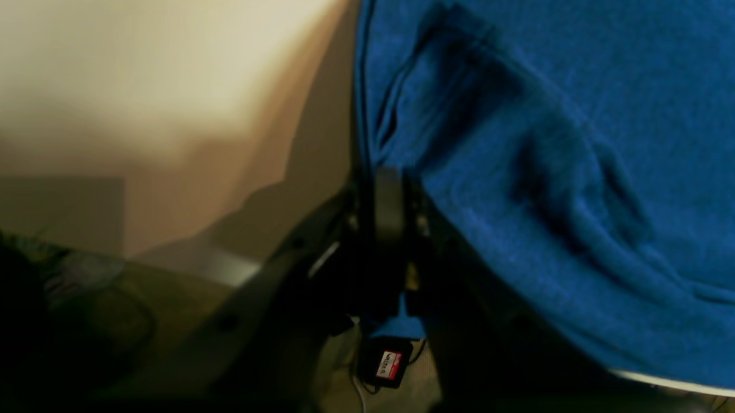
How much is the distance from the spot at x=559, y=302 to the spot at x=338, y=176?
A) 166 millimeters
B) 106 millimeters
B
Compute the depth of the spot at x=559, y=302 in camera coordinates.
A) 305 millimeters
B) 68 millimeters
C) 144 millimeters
C
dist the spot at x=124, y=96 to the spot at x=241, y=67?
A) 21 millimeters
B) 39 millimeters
B
